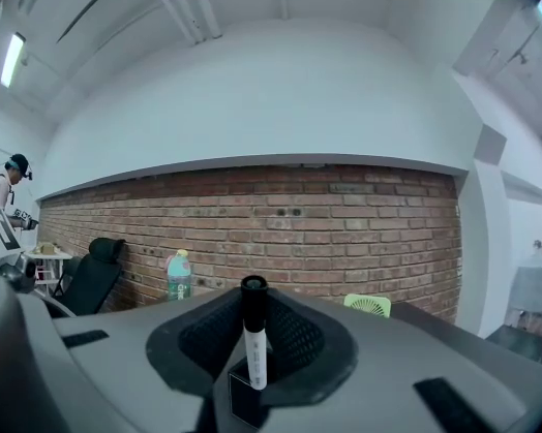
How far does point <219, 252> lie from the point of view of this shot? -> About 72 centimetres.
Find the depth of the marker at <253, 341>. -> About 10 centimetres.
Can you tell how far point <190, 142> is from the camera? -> About 68 centimetres.
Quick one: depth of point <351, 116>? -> About 63 centimetres.
